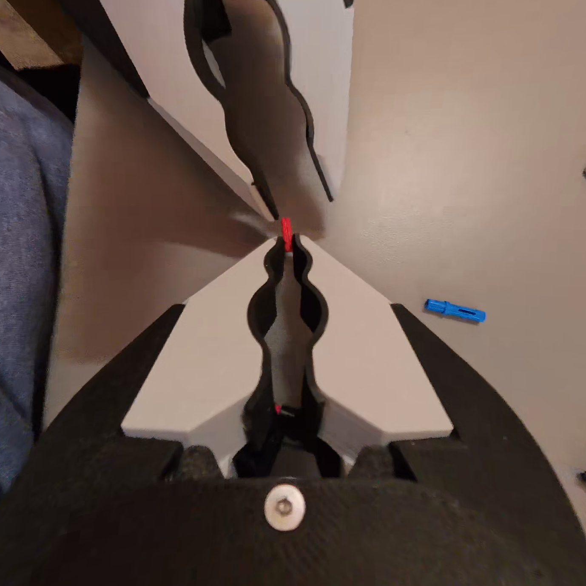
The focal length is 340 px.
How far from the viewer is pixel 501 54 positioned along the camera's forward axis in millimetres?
167

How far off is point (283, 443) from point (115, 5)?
16.8 centimetres

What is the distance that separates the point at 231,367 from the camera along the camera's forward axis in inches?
3.01

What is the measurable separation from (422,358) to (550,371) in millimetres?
104

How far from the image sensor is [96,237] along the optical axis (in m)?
0.175

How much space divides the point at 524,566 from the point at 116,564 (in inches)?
2.07

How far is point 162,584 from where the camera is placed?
0.147 feet

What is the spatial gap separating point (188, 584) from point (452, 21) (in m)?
0.240

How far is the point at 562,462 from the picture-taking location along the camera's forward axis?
14.2 centimetres

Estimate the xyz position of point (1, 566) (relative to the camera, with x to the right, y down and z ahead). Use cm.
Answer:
(-4.0, 3.7, 4.9)

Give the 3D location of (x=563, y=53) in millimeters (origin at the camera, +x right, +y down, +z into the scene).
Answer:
(134, -120, 164)

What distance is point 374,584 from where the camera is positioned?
0.148 feet

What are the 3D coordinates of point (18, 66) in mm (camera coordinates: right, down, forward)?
(-832, -690, 981)

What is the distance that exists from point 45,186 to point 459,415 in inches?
8.59

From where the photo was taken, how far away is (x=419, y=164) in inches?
6.46

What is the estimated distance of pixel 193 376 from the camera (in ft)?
0.245

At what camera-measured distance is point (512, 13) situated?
0.169 meters
